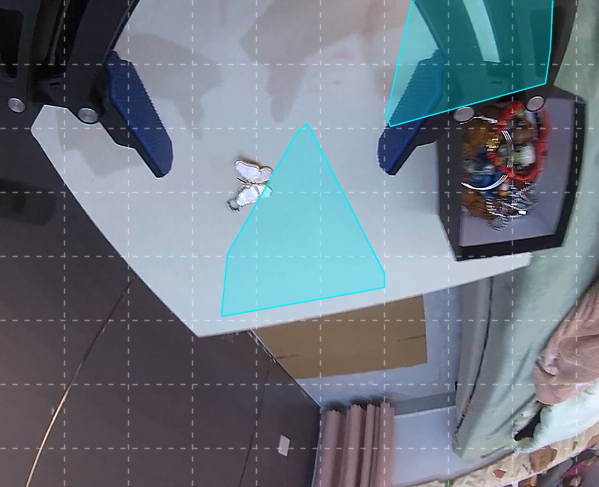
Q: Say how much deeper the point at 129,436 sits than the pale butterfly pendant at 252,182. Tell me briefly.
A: Approximately 10.8 in.
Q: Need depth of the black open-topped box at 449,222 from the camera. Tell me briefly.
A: About 7.4 in from the camera.
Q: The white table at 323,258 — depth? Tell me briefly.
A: 10.8 in from the camera.
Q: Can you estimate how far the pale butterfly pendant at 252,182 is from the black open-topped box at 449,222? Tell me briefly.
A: They're about 6.3 in apart.
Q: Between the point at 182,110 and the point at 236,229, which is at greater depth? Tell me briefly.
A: That's the point at 236,229.
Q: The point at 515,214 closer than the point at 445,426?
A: yep
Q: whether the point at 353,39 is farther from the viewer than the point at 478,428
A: nope
